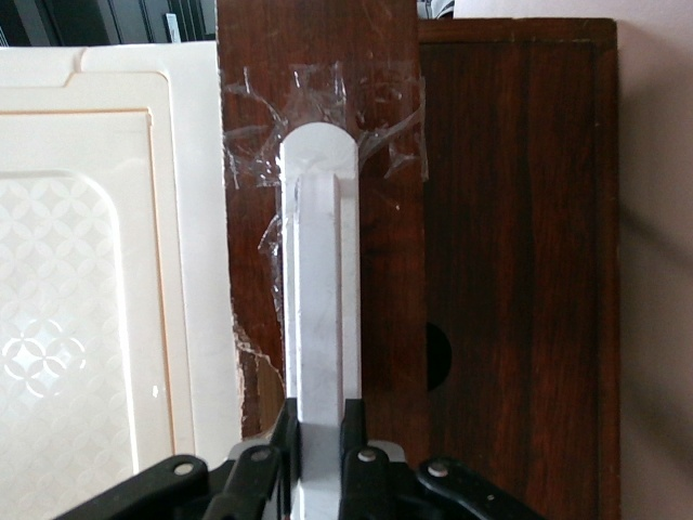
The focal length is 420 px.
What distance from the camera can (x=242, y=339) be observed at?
6.89 inches

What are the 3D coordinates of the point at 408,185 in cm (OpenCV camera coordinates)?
(2.4, -3.2, 16.9)

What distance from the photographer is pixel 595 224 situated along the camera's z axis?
226 millimetres

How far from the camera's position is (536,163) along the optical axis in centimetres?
22.3

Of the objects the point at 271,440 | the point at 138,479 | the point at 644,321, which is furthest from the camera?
the point at 644,321

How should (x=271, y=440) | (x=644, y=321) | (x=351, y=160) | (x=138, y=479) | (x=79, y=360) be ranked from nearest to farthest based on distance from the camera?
(x=138, y=479) < (x=271, y=440) < (x=351, y=160) < (x=644, y=321) < (x=79, y=360)

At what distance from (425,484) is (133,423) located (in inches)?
7.75

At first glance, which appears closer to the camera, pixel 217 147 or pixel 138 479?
pixel 138 479

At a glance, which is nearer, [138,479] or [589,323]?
[138,479]

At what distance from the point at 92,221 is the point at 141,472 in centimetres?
16.9

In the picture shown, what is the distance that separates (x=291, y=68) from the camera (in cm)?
16.3

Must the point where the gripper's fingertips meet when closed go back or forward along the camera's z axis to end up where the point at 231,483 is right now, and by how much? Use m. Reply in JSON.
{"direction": "back", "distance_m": 0.065}

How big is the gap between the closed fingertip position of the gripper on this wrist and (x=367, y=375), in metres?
0.023

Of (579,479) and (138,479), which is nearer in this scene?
(138,479)

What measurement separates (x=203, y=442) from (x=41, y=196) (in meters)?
0.162

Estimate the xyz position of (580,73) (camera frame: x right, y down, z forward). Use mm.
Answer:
(122, -102, 220)

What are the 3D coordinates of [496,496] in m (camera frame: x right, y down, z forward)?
(0.034, 0.053, 0.097)

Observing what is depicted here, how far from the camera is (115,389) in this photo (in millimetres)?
235

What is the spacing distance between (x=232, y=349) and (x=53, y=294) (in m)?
0.103

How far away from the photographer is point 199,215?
0.227 meters

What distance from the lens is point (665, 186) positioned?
19.5 centimetres

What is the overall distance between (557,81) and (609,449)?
0.672 feet

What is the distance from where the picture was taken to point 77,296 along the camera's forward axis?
0.757 feet

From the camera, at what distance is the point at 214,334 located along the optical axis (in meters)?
0.232

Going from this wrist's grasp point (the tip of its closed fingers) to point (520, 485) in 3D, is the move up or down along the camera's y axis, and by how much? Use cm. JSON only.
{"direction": "down", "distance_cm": 7.1}

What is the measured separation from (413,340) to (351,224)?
5.8 cm

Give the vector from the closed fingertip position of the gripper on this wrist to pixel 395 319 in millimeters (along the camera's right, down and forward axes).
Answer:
(31, -31, 10)
